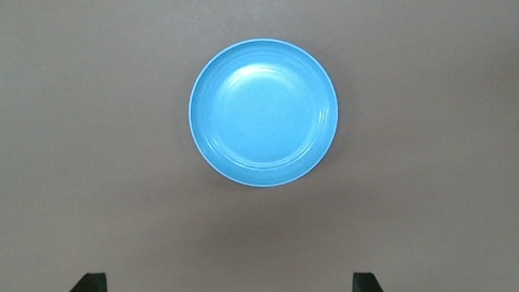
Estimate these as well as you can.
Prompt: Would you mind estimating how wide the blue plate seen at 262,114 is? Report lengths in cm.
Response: 19.6 centimetres.

